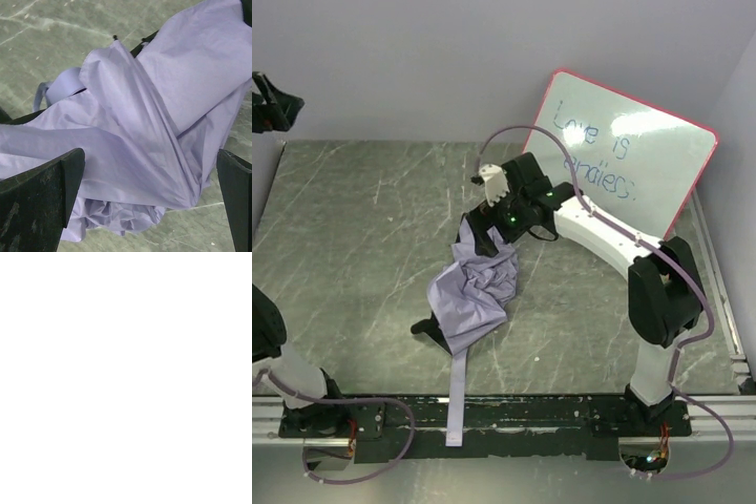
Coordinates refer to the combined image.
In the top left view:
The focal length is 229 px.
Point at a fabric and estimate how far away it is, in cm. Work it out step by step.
Location: (153, 116)
Endpoints: (83, 63), (151, 225)
Size in pixels = √((151 - 83)² + (225 - 63)²) = 176 px
Actual size ≈ 14.6 cm
Depth = focal length × actual size / size in pixels = 229 × 14.6 / 176 = 19.0 cm
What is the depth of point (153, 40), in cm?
18.9
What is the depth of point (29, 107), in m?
0.283
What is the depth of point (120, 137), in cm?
17.6
